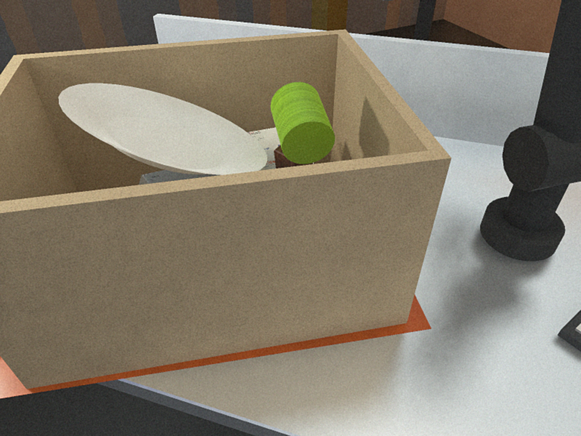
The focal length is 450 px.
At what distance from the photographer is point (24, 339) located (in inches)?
15.78

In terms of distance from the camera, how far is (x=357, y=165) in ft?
1.15

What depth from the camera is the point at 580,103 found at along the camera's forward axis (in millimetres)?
460

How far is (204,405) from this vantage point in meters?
0.43

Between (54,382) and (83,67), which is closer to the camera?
(54,382)

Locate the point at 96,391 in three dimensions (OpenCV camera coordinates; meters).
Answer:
(-0.591, 0.529, 1.377)

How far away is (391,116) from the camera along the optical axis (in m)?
0.43

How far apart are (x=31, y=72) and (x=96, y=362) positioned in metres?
0.34

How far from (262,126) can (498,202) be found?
338mm

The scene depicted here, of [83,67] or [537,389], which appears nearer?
[537,389]

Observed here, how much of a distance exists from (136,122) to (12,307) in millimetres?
219

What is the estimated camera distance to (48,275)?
35.7 cm

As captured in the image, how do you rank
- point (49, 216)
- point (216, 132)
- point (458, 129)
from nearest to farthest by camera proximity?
point (49, 216)
point (216, 132)
point (458, 129)

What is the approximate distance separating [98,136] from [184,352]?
0.747ft

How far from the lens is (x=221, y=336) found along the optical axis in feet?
1.49

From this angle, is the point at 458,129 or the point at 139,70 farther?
the point at 458,129

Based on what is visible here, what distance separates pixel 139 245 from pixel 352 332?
0.26 metres

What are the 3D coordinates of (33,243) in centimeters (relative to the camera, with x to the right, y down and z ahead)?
(-19.1, 1.9, 33.5)

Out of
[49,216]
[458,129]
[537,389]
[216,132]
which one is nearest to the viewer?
[49,216]

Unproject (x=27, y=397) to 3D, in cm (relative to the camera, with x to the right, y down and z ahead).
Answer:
(-79.6, 54.4, 136.4)

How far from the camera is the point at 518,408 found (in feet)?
1.41

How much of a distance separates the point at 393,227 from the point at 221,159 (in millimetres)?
201

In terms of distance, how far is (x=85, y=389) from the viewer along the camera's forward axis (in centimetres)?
138.1
